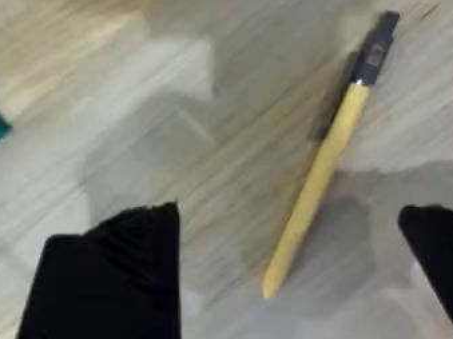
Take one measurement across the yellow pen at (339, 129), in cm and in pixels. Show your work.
Physical span ~ 14.4 cm
Edges: (269, 297), (389, 13)
Apparent span = sqrt((389 - 269)**2 + (297 - 13)**2) = 308 px
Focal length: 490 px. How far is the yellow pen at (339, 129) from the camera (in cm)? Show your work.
Distance from the camera = focal length * physical span / apparent span = 490 * 14.4 / 308 = 22.9 cm
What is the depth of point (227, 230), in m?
0.25
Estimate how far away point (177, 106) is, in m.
0.23
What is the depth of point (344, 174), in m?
0.24
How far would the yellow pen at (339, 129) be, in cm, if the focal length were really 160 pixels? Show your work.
Distance from the camera = focal length * physical span / apparent span = 160 * 14.4 / 308 = 7.5 cm
